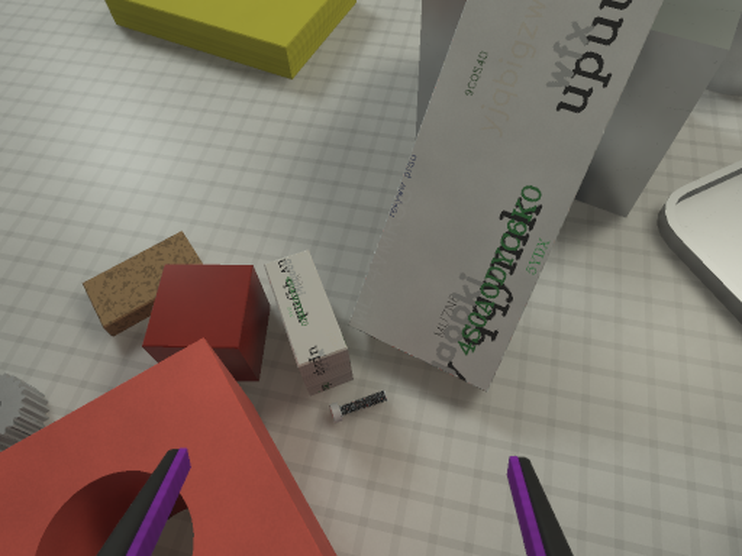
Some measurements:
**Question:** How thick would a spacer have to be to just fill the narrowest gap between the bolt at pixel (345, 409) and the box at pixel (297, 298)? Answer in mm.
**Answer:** 9 mm.

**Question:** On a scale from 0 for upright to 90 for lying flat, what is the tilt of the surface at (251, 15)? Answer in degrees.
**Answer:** 90°.

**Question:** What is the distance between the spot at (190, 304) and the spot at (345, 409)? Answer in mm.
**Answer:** 87 mm.

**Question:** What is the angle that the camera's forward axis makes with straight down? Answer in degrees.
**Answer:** 31°.

